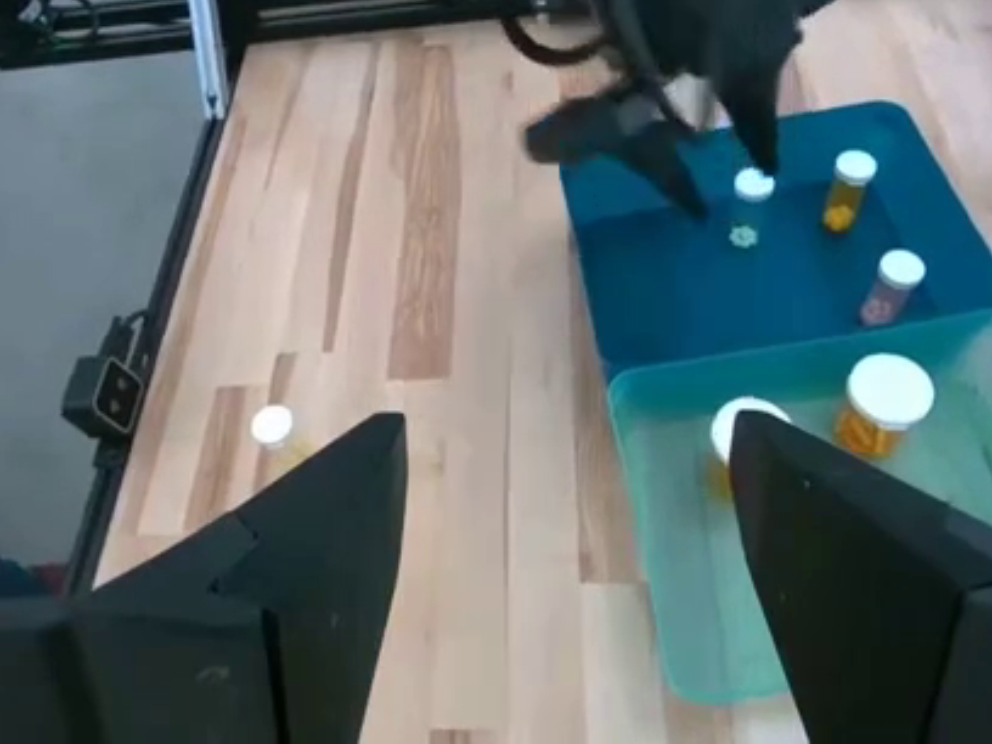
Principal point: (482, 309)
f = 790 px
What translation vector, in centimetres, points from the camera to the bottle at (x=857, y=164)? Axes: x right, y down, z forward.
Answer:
[25.7, -10.6, 54.9]
